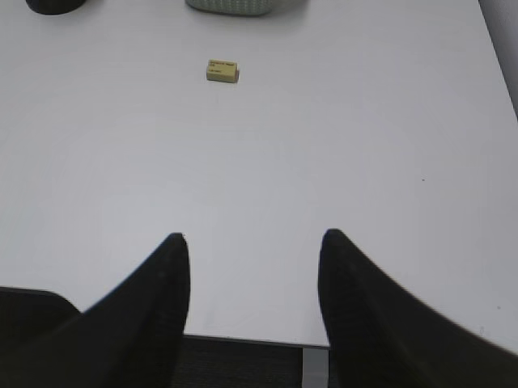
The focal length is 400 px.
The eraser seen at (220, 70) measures 2.3 cm across.
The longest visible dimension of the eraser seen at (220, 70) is 3.4 cm.
